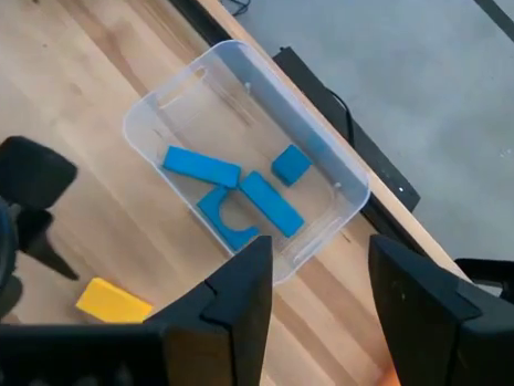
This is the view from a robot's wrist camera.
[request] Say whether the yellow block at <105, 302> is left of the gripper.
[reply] Yes
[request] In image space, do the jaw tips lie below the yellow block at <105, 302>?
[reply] No.
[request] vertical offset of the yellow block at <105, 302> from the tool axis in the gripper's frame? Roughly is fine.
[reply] You'd move 0.16 m down.
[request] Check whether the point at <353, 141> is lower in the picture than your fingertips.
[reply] No.
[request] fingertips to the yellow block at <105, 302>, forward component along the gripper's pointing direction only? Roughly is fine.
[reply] The yellow block at <105, 302> is 0.18 m ahead.
